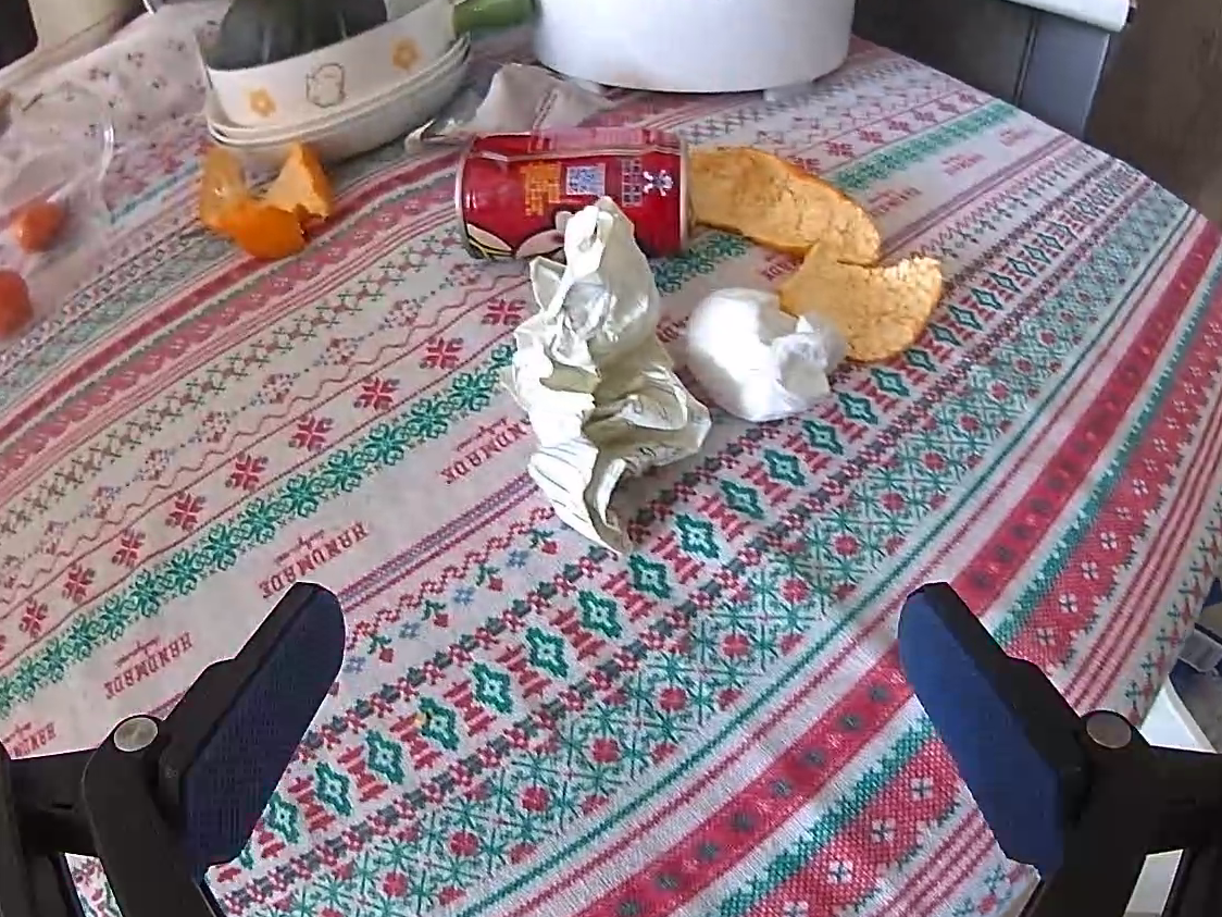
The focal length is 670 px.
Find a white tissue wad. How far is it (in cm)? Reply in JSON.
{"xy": [761, 356], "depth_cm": 18.3}
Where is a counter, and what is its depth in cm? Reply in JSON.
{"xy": [234, 535], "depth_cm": 19.5}
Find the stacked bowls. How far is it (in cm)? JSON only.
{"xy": [343, 95], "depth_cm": 29.9}
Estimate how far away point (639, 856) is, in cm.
13.3
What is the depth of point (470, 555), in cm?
19.0
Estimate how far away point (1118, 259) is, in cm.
26.2
